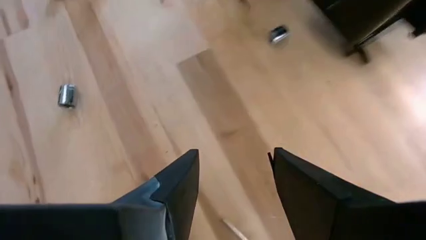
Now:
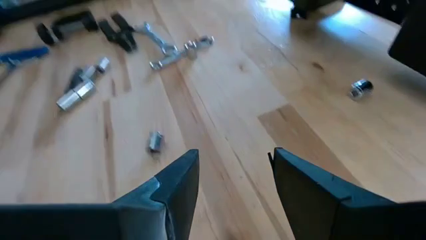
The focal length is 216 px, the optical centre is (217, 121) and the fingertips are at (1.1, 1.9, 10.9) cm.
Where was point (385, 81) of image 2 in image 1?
[302, 24]
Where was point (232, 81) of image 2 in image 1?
[152, 16]
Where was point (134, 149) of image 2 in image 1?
[45, 102]
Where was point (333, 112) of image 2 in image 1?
[252, 60]
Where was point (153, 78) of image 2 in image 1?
[56, 9]
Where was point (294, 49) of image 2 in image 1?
out of view
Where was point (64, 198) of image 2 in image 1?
out of view
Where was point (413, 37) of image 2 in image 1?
out of view
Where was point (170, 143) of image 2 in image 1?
[86, 95]
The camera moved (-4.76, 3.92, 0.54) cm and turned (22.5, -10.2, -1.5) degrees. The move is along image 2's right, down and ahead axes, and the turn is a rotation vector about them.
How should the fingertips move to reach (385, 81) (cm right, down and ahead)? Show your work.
Match in image 1: (302, 24)
Lens distortion: small
With the camera's turn undone = (302, 24) rotated by (-22.5, 10.2, 1.5) degrees = (342, 113)
Disparity in x = 342 - 385 = -43 px
Pixels from centre = 342 - 217 = 125 px
Depth = (focal length · move right - pixels from centre · move ahead) / disparity = (216 · (-4.76) - 125 · 0.54) / (-43) = (-1028.16 - 67.5) / (-43) = -1095.66 / (-43) = 25.5 cm
Right of the camera ≈ 20.0 cm
Down from the camera ≈ -4.8 cm
From the fingertips = (right, down, depth) - fingertips = (20.0, -4.8, 25.5) - (1.1, 1.9, 10.9) = (18.9, -6.7, 14.6) cm
Would closing now pinch that exact spot? no
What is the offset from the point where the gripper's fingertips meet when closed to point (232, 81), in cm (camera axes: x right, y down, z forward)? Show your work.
Match in image 1: (152, 16)
Lens distortion: small
With the camera's turn undone = (152, 16) rotated by (-22.5, 10.2, 1.5) degrees = (198, 109)
Disparity in x = 198 - 232 = -34 px
Pixels from centre = 198 - 217 = -19 px
Depth = (focal length · move right - pixels from centre · move ahead) / disparity = (216 · (-4.76) - (-19) · 0.54) / (-34) = (-1028.16 - (-10.26)) / (-34) = -1017.9 / (-34) = 29.9 cm
Right of the camera = (x - centre x) · depth / focal length = (232 - 217) · 29.9 / 216 = 2.1 cm
Down from the camera = (y - centre y) · depth / focal length = (81 - 121) · 29.9 / 216 = -5.5 cm
From the fingertips = (right, down, depth) - fingertips = (2.1, -5.5, 29.9) - (1.1, 1.9, 10.9) = (1.0, -7.4, 19.0) cm
Would closing now pinch that exact spot? no
